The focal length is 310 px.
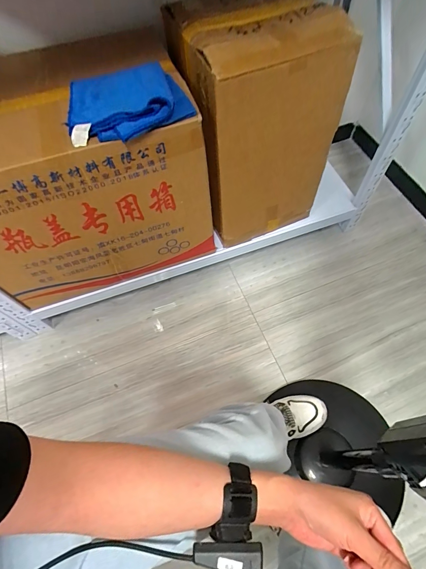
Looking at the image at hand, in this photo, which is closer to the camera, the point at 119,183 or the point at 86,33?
the point at 119,183

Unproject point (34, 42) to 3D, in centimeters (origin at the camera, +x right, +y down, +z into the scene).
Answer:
(-46.2, -62.6, 85.9)

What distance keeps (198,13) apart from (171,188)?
0.328m

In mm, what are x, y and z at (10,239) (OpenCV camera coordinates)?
(-446, -99, 716)

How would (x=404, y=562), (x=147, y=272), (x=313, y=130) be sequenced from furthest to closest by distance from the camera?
1. (x=147, y=272)
2. (x=313, y=130)
3. (x=404, y=562)

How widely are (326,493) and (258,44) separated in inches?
28.13

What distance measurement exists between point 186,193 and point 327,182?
22.30 inches

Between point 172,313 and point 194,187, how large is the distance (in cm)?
47.6

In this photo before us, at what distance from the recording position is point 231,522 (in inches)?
12.12

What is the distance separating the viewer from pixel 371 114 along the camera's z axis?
1.322 metres

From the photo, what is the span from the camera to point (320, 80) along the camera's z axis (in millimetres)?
630

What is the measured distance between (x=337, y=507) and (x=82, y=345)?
92.9 cm

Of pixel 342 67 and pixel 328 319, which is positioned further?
pixel 328 319

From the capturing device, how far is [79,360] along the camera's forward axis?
1024 millimetres

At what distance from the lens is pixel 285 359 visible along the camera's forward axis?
38.47 inches

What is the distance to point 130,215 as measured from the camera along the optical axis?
762mm

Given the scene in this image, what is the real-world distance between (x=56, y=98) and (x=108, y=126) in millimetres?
200

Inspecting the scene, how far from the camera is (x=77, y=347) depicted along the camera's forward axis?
1.045m

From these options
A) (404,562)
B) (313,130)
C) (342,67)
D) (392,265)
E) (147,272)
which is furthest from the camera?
(392,265)

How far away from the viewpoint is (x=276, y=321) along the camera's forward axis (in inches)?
41.09

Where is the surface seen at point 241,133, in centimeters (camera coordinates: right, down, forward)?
(6.5, -33.2, 70.4)

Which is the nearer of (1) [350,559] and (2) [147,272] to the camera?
(1) [350,559]

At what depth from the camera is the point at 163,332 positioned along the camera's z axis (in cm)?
106.2
